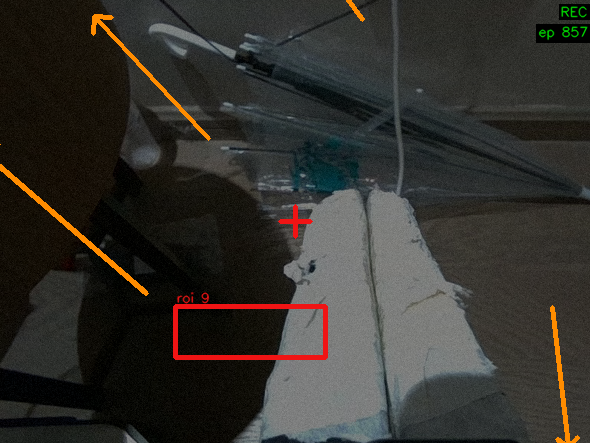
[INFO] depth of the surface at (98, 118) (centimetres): 33.1
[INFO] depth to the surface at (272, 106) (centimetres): 71.3
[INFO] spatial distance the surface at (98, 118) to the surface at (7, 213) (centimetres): 8.6
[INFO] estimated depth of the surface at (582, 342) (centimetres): 67.1
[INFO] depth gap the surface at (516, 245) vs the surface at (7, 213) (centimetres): 45.5
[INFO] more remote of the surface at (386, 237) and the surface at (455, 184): surface at (455, 184)
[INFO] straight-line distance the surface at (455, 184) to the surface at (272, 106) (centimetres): 29.8
